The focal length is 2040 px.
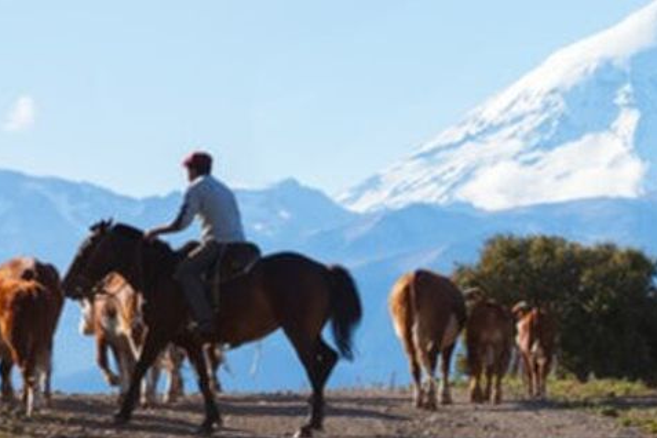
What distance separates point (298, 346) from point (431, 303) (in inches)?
283

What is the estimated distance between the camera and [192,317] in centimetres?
2611

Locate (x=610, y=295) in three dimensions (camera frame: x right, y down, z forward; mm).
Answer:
(9297, 2517, 67329)

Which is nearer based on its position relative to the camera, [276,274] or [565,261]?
[276,274]

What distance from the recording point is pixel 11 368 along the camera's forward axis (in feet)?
92.5

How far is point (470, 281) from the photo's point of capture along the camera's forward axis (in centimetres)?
7031

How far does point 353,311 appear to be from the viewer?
2596cm

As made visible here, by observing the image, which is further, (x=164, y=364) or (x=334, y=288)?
(x=164, y=364)

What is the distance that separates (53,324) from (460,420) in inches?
238

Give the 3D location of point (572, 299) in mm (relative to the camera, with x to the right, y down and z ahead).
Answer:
(8079, 2670, 67764)

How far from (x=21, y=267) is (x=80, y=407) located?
2.19m

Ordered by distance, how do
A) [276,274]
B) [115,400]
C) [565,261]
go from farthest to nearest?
[565,261]
[115,400]
[276,274]

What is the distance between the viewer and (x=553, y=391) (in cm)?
3985

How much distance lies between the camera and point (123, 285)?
30022 millimetres

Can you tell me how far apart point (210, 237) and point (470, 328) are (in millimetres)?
10438

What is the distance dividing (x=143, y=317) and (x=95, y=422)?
1.48 metres

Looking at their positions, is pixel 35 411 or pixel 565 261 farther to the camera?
pixel 565 261

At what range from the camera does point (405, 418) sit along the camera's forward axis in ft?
96.6

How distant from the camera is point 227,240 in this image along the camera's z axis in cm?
2569

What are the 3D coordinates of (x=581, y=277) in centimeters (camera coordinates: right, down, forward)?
(844, 195, 6807)

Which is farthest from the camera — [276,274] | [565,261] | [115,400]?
[565,261]

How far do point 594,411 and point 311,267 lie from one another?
740 centimetres

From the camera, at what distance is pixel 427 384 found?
32204 mm
